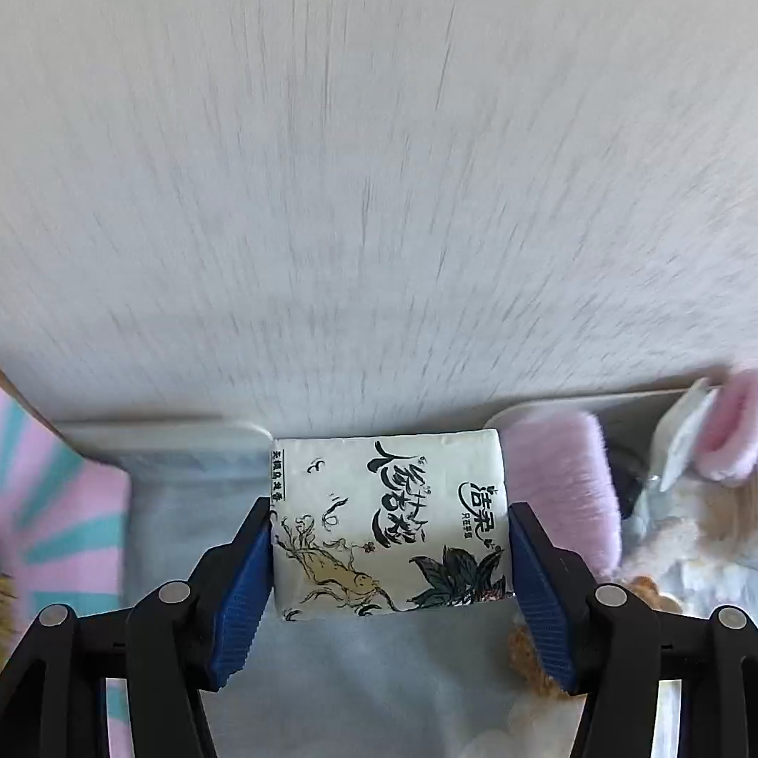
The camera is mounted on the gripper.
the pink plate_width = No pink plate in view
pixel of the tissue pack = (x=387, y=526)
